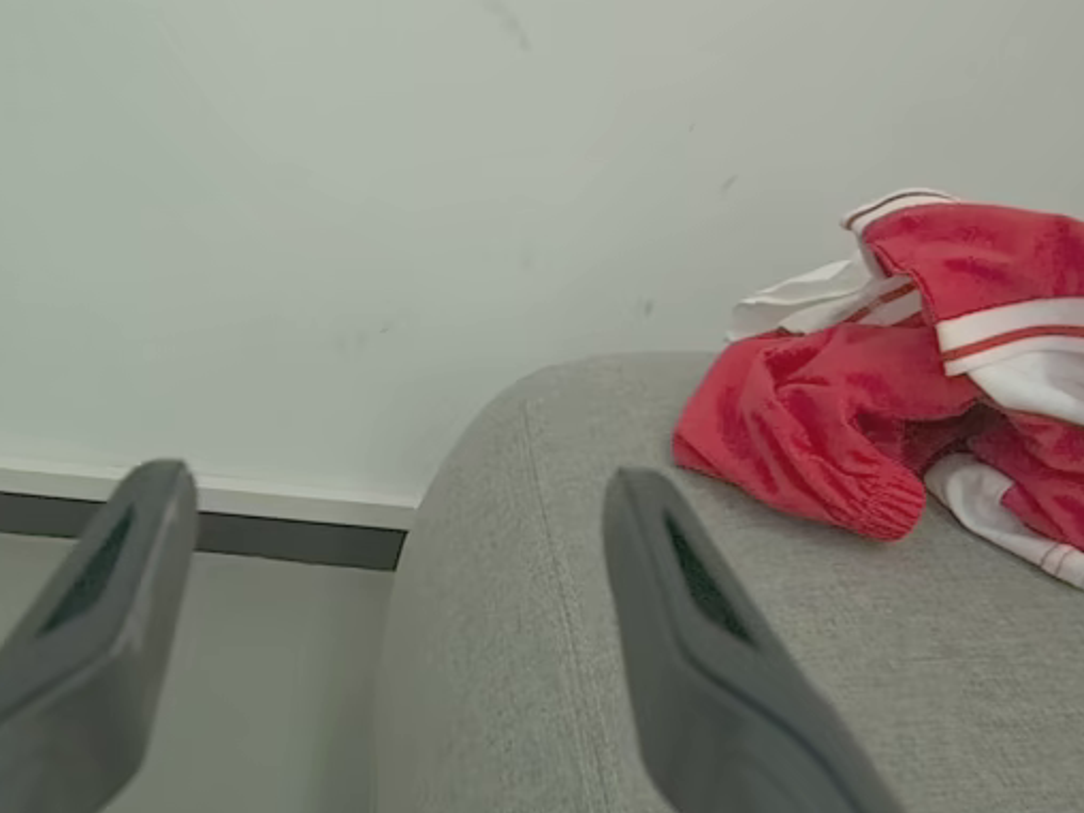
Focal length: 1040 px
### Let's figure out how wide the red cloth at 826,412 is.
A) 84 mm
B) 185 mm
A)

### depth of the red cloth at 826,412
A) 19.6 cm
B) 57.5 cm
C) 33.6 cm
C)

